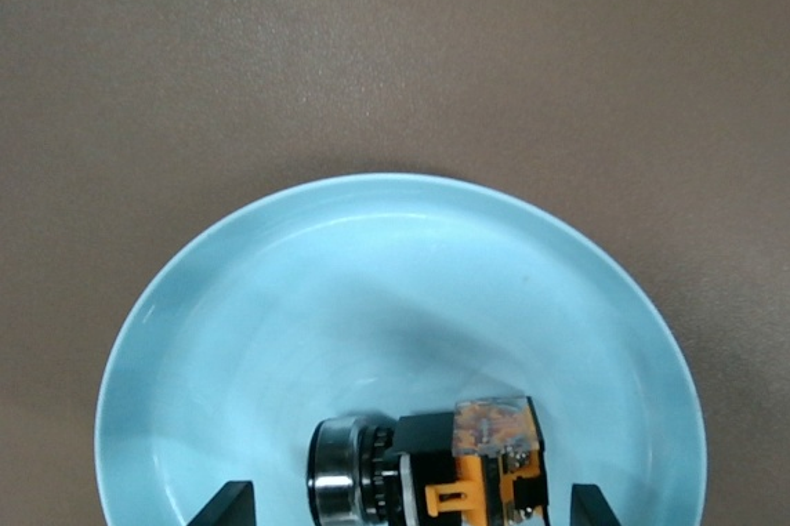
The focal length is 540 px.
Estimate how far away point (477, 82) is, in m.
0.156
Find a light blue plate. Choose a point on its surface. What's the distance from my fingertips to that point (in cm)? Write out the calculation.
Where the fingertips would meet: pixel (412, 513), depth ≈ 16.4 cm
Light blue plate: pixel (401, 294), depth ≈ 16.5 cm
Ahead = object depth - fingertip depth = 16.5 - 16.4 = 0.1 cm
Right of the fingertips ≈ -0.4 cm
Down from the fingertips ≈ -6.7 cm
Straight-line distance = √(ahead² + right² + down²) = √(0.1² + (-0.4)² + (-6.7)²) = 6.7 cm
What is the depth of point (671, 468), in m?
0.166
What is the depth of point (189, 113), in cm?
16.0
